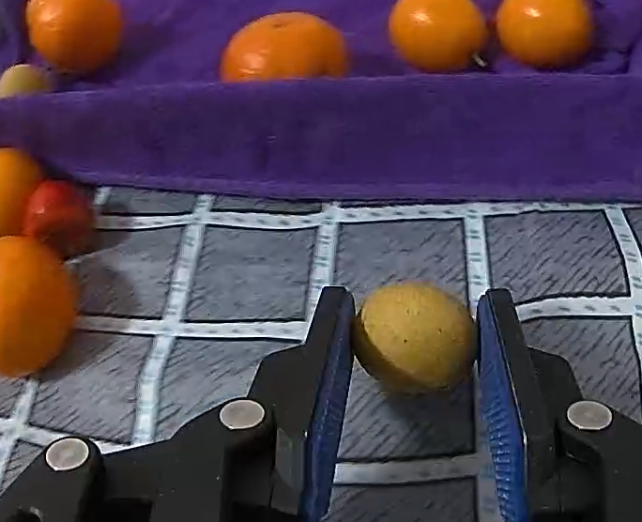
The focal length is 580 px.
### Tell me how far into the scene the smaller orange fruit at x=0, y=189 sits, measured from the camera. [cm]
17.3 centimetres.

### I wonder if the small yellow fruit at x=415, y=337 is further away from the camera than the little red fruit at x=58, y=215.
No.

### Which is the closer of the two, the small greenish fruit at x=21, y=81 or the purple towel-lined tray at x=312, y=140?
The purple towel-lined tray.

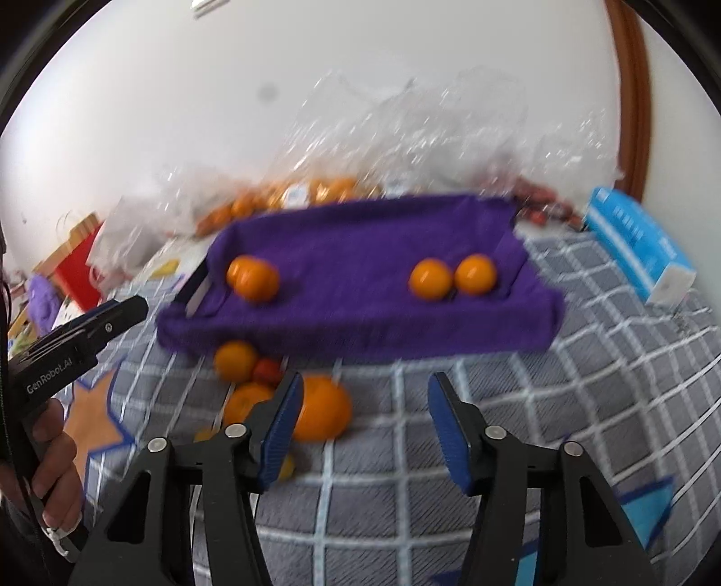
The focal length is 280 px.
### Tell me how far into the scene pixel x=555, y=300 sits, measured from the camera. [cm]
19.2 centimetres.

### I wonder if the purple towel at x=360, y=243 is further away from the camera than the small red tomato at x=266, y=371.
Yes.

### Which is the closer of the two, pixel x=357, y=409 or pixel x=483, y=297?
Pixel x=357, y=409.

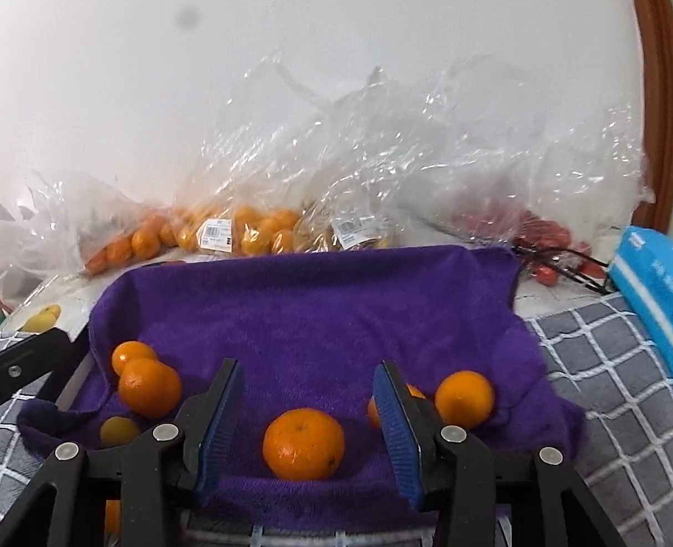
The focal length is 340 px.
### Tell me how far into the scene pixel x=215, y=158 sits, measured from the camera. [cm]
36.8 centimetres.

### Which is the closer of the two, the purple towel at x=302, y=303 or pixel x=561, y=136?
The purple towel at x=302, y=303.

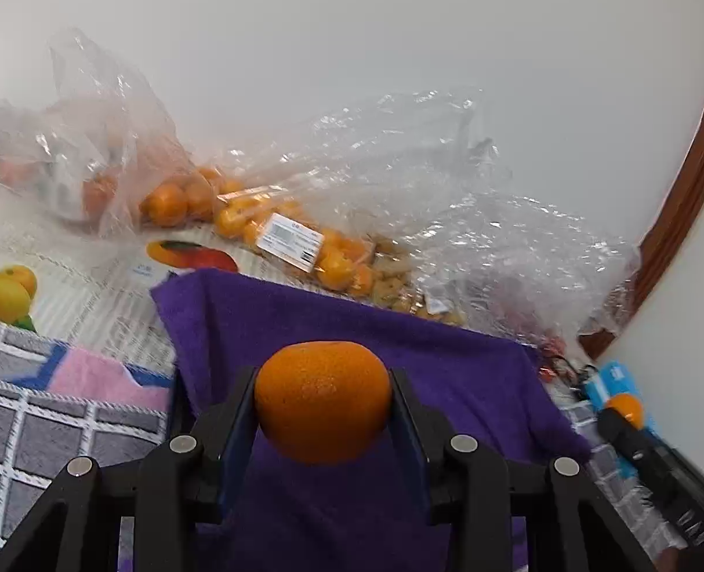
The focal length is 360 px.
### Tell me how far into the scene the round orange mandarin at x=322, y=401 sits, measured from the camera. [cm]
9.4 centimetres.

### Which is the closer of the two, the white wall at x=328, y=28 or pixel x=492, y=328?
The white wall at x=328, y=28.

